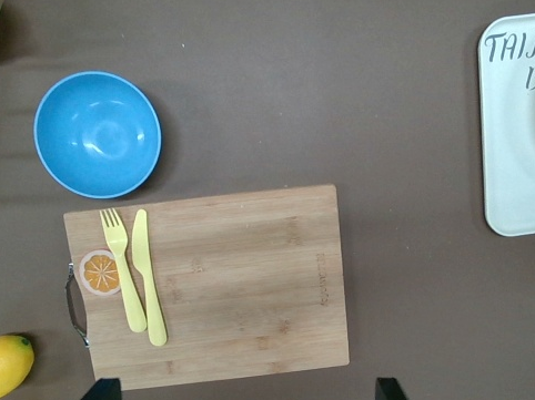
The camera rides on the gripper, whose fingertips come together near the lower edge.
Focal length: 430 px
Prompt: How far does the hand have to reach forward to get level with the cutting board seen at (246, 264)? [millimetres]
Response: Roughly 367 millimetres

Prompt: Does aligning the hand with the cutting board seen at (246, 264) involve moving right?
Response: No

